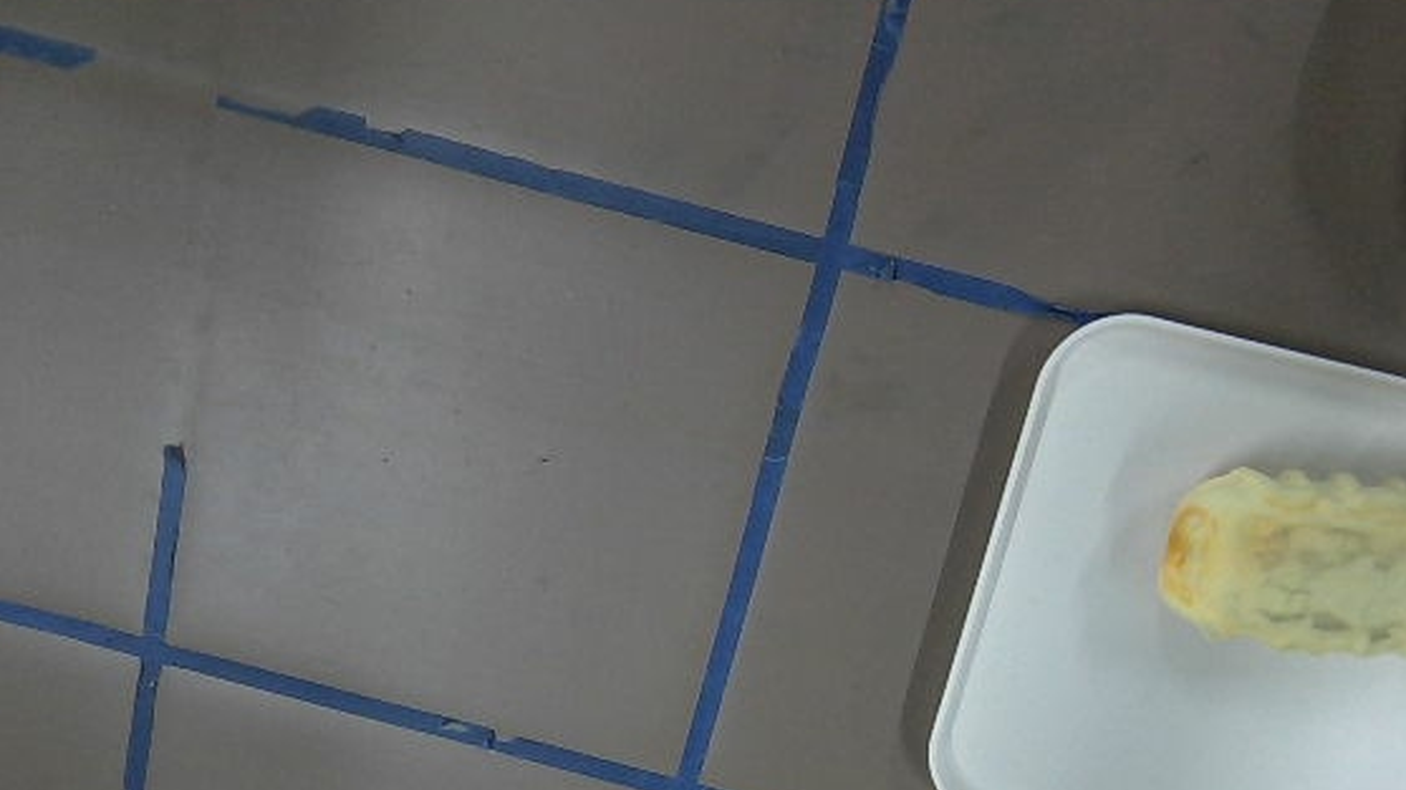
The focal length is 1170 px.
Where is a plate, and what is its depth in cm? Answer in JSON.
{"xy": [1349, 783], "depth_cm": 49.5}
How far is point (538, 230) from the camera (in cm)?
46.4
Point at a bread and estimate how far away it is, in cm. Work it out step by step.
Location: (1293, 561)
Opposite edges: (1342, 652), (1354, 481)
Apparent span = √((1354 − 1342)² + (652 − 481)²) = 171 px
Real span ≈ 6.5 cm
Distance from the camera = focal length × real span / apparent span = 1170 × 6.5 / 171 = 44.5 cm
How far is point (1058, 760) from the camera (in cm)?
50.1
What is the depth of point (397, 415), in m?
0.487
